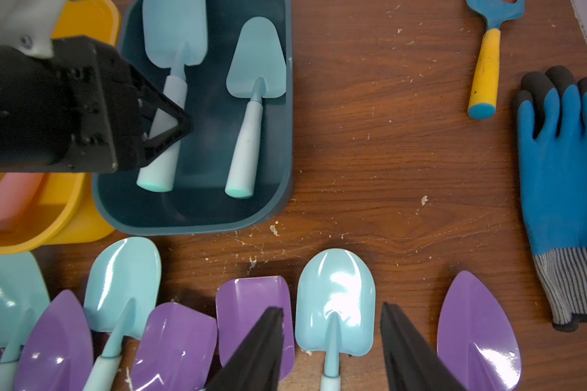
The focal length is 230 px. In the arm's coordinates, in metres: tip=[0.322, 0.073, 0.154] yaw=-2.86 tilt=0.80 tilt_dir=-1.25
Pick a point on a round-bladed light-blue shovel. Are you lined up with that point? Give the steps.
Round-bladed light-blue shovel: pixel (335, 295)
Where the gripper would land if lowered straight down: (333, 295)
Offset right in the picture: about 0.002 m
Offset up in the picture: about 0.000 m
Picture right, in the arm's axes = (cos(yaw), sin(yaw)) = (cos(-2.86), sin(-2.86)) = (-0.961, -0.278)
Picture up, in the arm's axes = (-sin(yaw), cos(yaw)) = (0.278, -0.961)
Move = offset right * picture right + offset up * picture up = 0.002 * (-0.961, -0.278) + 0.000 * (0.278, -0.961) = (-0.002, -0.001) m
Goal = tip + move = (0.322, 0.073) + (-0.002, -0.001) = (0.320, 0.072) m
Distance to move = sqrt((-0.002)^2 + (-0.001)^2) = 0.002 m
Lined up (within 0.02 m)? 0.002 < 0.02, so yes
